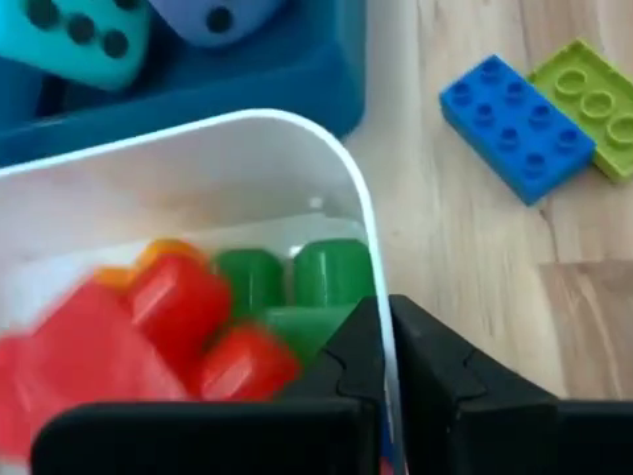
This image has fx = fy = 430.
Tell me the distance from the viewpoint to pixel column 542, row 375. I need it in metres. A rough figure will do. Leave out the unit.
0.16
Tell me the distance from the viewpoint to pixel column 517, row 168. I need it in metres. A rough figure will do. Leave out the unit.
0.17
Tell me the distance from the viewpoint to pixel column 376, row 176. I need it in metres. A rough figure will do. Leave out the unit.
0.22
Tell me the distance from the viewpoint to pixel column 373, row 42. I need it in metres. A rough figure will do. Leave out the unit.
0.24
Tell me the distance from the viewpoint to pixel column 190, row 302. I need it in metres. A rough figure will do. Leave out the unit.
0.12
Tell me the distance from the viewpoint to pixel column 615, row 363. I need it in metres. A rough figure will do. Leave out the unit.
0.15
